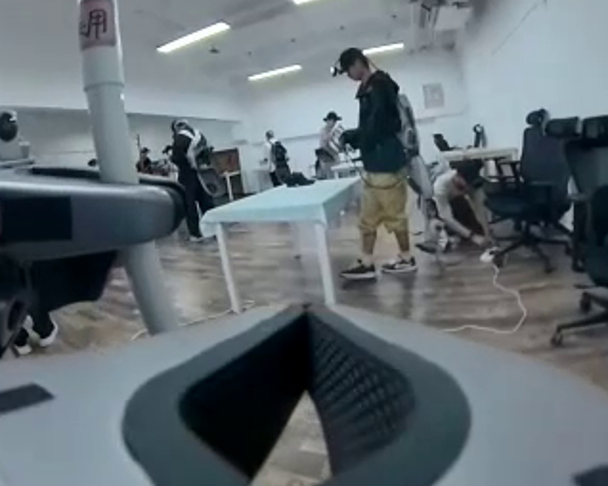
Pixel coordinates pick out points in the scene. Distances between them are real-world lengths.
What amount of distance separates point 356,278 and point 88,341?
1.98 meters

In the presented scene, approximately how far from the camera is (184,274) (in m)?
2.86

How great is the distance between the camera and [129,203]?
115 millimetres

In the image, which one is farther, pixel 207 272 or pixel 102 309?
pixel 207 272

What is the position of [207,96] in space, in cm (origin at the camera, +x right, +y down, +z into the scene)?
(-208.6, -298.3, 535.8)

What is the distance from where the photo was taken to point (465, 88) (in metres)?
4.83

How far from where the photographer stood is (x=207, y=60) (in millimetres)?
5028

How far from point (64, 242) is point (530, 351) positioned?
5.479 feet

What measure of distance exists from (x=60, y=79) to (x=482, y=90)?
20.998 ft

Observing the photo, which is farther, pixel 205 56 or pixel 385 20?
pixel 205 56

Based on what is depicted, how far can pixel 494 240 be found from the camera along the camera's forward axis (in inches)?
92.25

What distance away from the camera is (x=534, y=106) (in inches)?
88.88

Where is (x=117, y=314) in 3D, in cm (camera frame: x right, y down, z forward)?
(-145.0, 62.8, 212.9)

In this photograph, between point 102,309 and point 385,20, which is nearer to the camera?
point 102,309

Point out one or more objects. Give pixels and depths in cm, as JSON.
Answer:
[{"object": "handle", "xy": [102, 87], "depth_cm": 11.2}]

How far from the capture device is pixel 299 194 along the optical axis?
2.04m

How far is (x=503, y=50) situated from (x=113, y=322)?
489.2cm

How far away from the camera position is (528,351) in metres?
1.19
